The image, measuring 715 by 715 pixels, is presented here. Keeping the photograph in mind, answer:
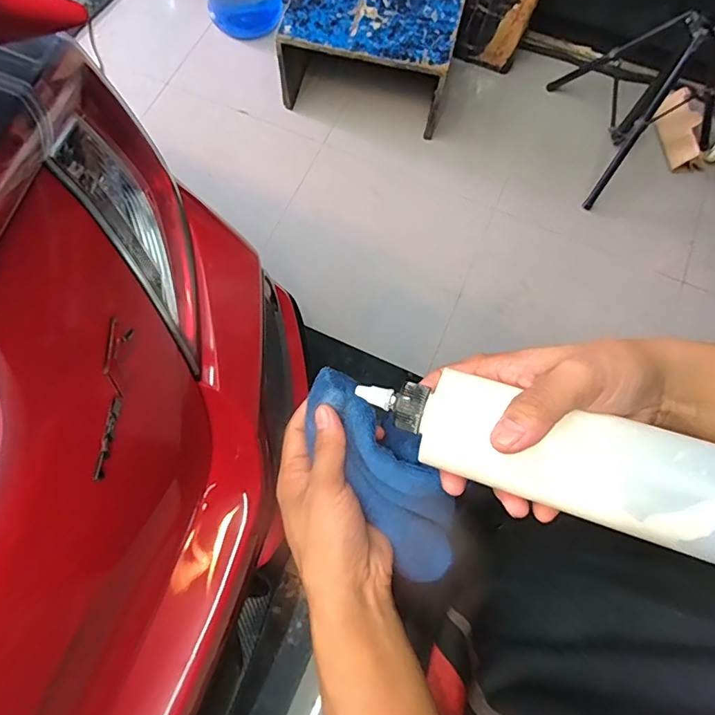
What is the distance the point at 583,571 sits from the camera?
12.53 inches

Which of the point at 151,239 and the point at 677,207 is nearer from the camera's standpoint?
the point at 151,239

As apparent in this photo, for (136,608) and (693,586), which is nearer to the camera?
(693,586)

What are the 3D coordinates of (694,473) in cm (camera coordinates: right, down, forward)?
(17.5, 5.9, 26.4)

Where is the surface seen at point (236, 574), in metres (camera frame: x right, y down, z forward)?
(-0.193, 0.340, 0.788)

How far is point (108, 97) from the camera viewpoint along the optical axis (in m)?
0.512

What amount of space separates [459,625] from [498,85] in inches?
70.13

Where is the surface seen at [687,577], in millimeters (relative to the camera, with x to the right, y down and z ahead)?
(169, 112, 263)

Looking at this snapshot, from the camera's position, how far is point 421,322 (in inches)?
58.62

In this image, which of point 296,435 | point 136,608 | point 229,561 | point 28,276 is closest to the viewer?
point 296,435

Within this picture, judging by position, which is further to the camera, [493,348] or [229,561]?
[493,348]

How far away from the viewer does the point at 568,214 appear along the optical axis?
1.552 m

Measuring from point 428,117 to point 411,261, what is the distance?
1.659 feet

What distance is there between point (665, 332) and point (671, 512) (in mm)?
1438

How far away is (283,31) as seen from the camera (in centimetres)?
132.4

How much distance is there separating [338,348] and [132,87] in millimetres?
1185

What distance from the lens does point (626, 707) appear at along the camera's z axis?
23.9cm

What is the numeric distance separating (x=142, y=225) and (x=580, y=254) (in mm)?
1379

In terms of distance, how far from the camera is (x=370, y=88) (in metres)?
1.560

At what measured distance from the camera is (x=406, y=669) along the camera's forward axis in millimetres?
318

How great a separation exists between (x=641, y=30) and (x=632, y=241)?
0.668 meters

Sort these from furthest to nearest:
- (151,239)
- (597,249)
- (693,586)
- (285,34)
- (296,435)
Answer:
(597,249) > (285,34) > (151,239) > (296,435) > (693,586)

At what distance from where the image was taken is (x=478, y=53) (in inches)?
65.12
